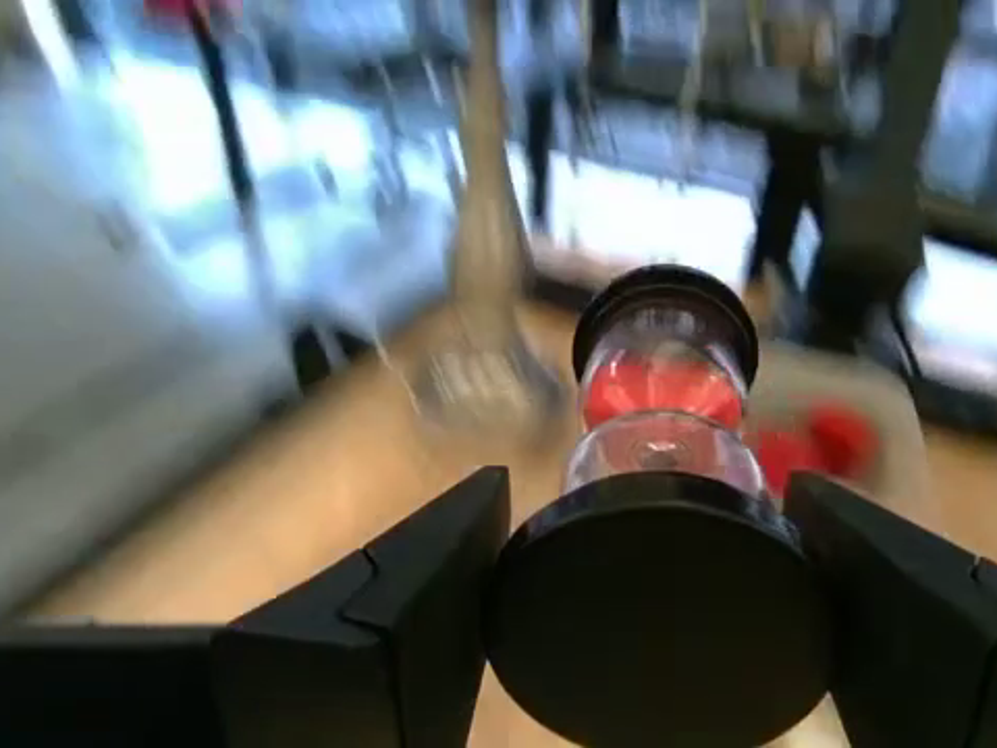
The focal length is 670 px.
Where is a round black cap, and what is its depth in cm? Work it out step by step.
Location: (655, 613)
Opposite edges: (484, 609), (825, 609)
Size in the image = 825 − 484 = 341 px
Actual size ≈ 4.1 cm
Distance = focal length × actual size / size in the image = 670 × 4.1 / 341 = 8.1 cm
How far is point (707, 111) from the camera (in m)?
0.95
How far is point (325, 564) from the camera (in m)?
0.41
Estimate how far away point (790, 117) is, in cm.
89.5
